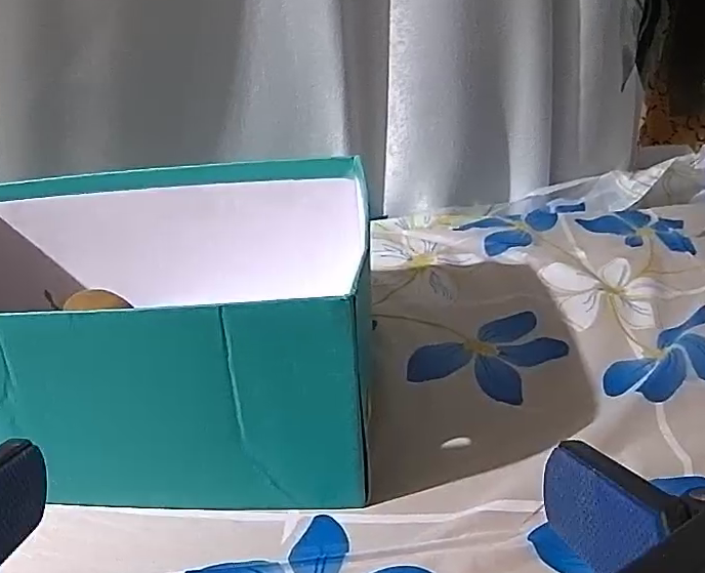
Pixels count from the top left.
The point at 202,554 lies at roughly 32 centimeters from the camera.
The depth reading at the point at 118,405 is 32 centimeters.
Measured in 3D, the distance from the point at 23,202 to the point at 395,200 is 33 centimeters.
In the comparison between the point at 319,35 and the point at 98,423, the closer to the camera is the point at 98,423.
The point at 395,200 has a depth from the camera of 68 centimeters.
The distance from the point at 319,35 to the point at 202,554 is 43 centimeters.
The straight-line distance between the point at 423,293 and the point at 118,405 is 27 centimeters.
